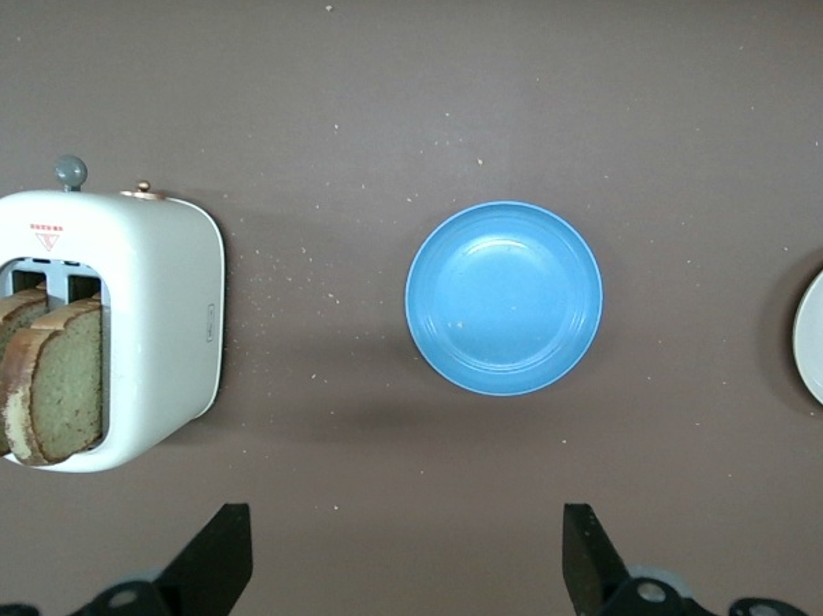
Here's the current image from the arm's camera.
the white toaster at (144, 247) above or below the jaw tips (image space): Above.
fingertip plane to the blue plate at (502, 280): 391 mm.
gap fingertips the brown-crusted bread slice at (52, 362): 314 mm.
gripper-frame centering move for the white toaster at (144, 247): 220 mm to the left; 92 mm up.
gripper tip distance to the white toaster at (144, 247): 346 mm.
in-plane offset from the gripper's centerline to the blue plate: 72 mm to the right; 63 mm up.
